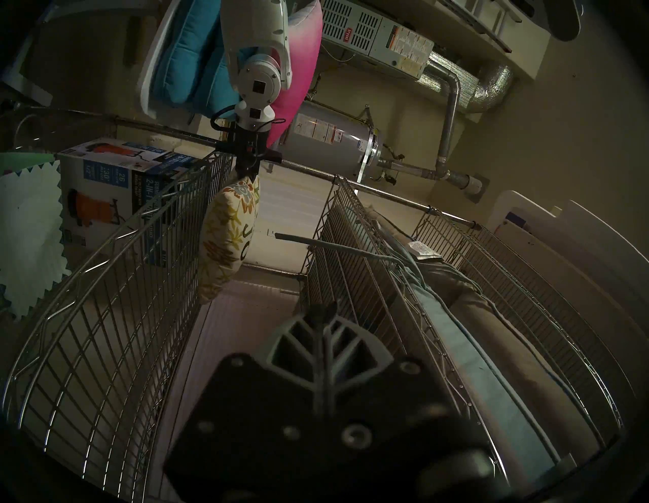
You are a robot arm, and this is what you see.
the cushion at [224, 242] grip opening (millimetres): 105
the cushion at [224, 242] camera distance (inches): 20
